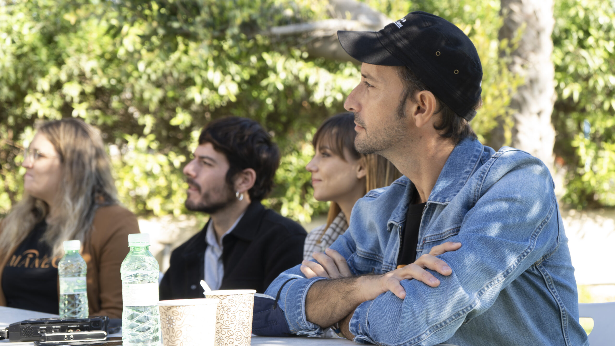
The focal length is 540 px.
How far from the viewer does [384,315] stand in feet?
4.81

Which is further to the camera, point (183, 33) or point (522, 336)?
point (183, 33)

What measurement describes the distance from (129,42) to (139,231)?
284 centimetres

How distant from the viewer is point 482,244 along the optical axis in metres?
1.44

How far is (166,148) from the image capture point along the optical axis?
6836 mm

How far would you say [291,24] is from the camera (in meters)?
5.31

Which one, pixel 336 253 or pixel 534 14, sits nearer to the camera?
pixel 336 253

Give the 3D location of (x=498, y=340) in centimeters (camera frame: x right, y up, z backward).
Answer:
(56, -49, -157)

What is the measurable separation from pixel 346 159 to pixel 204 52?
2381 mm

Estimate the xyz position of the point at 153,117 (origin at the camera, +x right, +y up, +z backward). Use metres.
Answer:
(-1.91, 0.69, -6.64)

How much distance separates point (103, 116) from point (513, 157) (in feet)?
18.7

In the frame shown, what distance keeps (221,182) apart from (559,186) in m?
5.02

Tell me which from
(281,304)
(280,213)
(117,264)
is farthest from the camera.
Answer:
(280,213)

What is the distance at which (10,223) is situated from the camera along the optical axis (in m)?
3.29

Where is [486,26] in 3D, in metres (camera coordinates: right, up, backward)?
(1.77, 1.45, -5.31)

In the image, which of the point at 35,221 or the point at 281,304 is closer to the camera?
the point at 281,304

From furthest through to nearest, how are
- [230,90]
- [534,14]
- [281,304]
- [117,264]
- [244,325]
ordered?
[230,90], [534,14], [117,264], [281,304], [244,325]

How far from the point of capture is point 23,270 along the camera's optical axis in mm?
3029

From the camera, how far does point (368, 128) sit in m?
1.97

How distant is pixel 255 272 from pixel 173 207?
374cm

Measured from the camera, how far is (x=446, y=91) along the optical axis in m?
1.87

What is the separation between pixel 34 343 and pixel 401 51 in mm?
1476

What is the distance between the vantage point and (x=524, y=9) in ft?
15.2
